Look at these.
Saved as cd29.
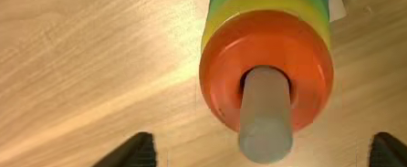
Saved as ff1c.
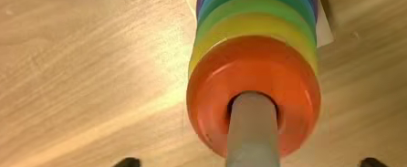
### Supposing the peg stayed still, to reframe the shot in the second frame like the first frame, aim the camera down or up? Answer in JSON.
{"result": "down"}

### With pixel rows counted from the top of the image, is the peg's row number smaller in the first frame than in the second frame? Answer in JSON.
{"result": "yes"}

